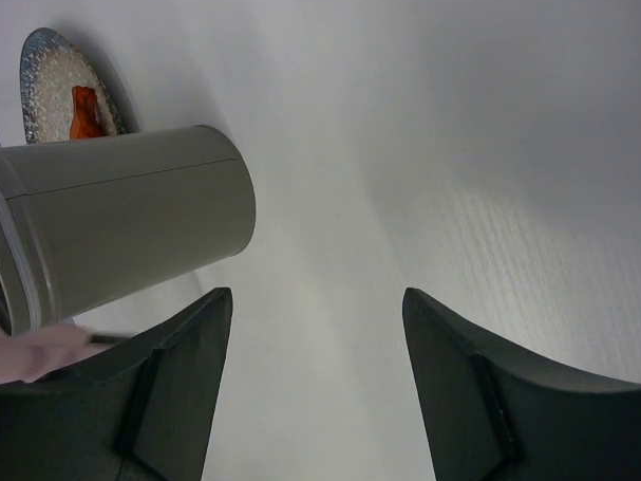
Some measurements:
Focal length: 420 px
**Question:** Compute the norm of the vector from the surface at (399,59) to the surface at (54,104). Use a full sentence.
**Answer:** The actual distance between the surface at (399,59) and the surface at (54,104) is close to 44.4 cm.

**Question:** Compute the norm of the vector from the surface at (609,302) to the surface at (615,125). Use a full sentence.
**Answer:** The actual distance between the surface at (609,302) and the surface at (615,125) is close to 7.0 cm.

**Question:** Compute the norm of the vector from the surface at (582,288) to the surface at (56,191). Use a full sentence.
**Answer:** The actual distance between the surface at (582,288) and the surface at (56,191) is close to 25.2 cm.

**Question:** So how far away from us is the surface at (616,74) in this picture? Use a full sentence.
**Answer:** The z-distance from the camera to the surface at (616,74) is 14.5 cm.

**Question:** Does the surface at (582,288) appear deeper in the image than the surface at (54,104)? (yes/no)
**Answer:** no

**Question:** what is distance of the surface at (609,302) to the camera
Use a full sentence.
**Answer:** The distance from the camera to the surface at (609,302) is 16.6 cm.

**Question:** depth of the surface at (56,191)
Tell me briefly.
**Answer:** The surface at (56,191) sits 21.0 cm from the camera.

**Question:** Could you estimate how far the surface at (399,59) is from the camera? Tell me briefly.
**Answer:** The surface at (399,59) sits 19.6 cm from the camera.

